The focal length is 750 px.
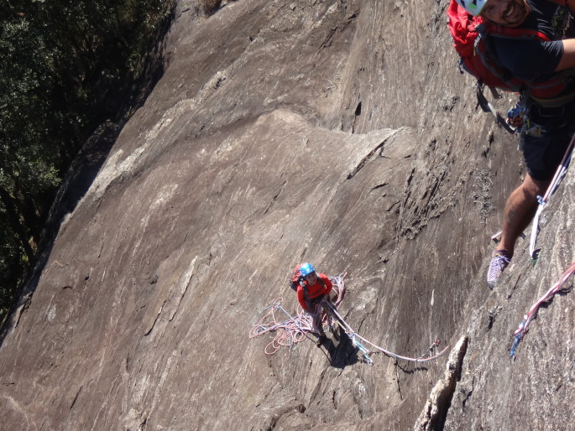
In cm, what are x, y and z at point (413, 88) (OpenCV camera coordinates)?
(178, -181, 1070)

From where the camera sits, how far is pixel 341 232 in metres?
9.68

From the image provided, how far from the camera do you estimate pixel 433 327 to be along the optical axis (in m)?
7.27

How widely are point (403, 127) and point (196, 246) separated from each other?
428 centimetres

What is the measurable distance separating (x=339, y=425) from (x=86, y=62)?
1876 cm

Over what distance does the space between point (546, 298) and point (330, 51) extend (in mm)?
10244

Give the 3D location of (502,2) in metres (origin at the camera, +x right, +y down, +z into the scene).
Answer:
(1.40, -1.40, 4.93)

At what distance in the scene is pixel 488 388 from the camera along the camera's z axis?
4948 millimetres

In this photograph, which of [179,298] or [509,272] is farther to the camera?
[179,298]

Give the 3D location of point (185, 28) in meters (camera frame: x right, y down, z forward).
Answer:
(-2.65, -4.86, 19.21)

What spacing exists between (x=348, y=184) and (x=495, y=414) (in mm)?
5587

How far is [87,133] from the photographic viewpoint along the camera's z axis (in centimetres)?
2236

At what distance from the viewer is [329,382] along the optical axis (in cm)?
852

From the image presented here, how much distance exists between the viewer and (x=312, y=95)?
1357cm

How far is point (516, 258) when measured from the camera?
551 centimetres

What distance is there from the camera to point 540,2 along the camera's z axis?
17.0 ft

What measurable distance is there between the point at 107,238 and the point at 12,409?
389 centimetres

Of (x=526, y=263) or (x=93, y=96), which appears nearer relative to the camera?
(x=526, y=263)

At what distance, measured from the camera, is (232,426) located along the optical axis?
9.23 metres

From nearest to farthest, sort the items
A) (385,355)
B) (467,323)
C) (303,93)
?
(467,323) → (385,355) → (303,93)

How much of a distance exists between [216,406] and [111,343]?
4.52 metres

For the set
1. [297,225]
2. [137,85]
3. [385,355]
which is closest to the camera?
[385,355]

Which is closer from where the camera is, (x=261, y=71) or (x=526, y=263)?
(x=526, y=263)
